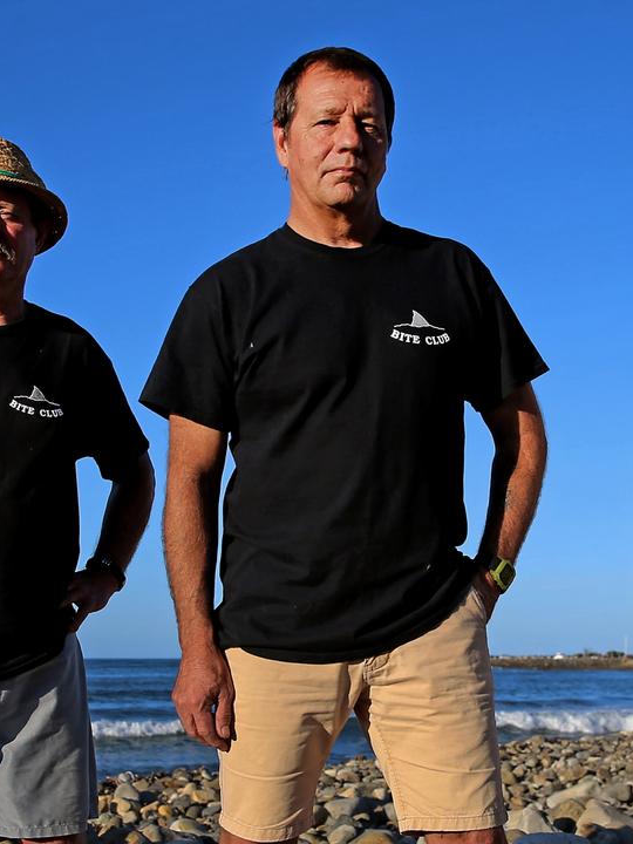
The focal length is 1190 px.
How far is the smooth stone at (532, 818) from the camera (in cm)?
748.4
